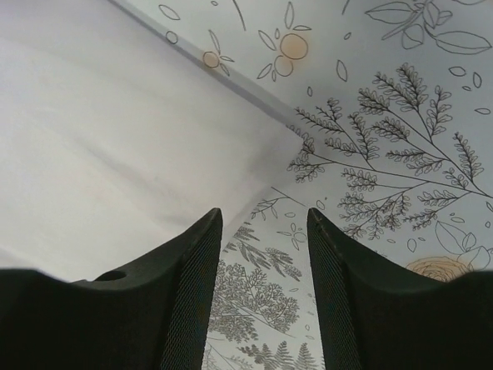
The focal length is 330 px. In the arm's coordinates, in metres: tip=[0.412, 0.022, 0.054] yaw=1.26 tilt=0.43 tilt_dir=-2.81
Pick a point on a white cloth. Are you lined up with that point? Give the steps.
White cloth: at (125, 142)
Going straight down, the gripper lands at: (284, 171)
Gap right in the image ≈ -0.103 m
Gap up in the image ≈ 0.005 m
Image right, in the arm's axes = (cos(yaw), sin(yaw)) = (cos(1.26), sin(1.26)) = (0.306, 0.952)
Image up, in the arm's axes = (-sin(yaw), cos(yaw)) = (-0.952, 0.306)
Move = gap right × image right + gap up × image up = -0.103 × (0.306, 0.952) + 0.005 × (-0.952, 0.306) = (-0.036, -0.097) m
New position = tip + move = (0.412, 0.022) + (-0.036, -0.097) = (0.376, -0.075) m
Length of the move = √((-0.036)² + (-0.097)²) = 0.103 m
Lined up (within 0.02 m)? 0.103 ≥ 0.02, so no
